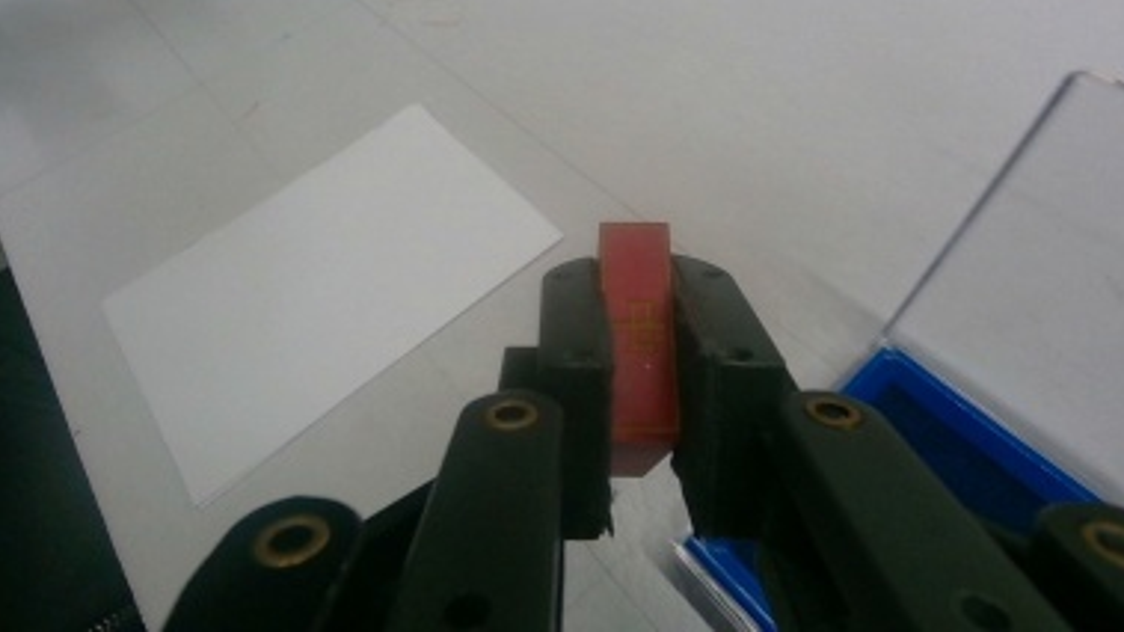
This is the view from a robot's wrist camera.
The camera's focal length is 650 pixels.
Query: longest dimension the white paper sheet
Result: 14.8 cm
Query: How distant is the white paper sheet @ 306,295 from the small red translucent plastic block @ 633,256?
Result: 17.4 cm
